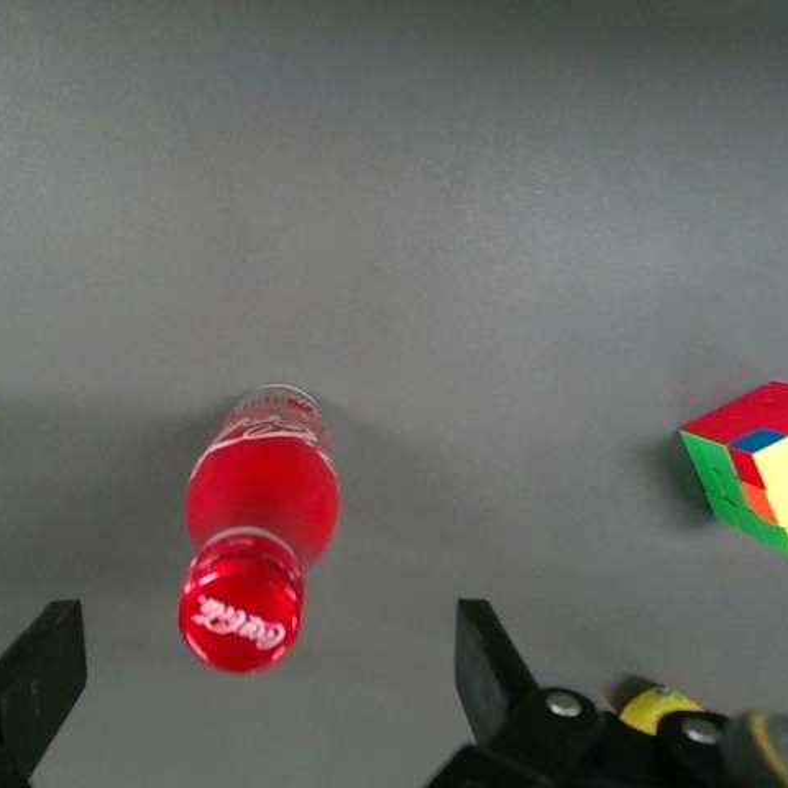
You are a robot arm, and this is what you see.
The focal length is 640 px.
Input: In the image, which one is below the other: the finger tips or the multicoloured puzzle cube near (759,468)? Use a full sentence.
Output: The finger tips appear below the multicoloured puzzle cube near (759,468) in the image.
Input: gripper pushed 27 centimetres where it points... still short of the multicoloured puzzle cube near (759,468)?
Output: nope
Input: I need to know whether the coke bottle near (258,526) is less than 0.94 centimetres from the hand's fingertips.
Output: nope
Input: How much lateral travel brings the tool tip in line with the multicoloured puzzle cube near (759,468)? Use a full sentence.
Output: For the fingers to line up with the multicoloured puzzle cube near (759,468), the hand should shift 21.2 centimetres right.
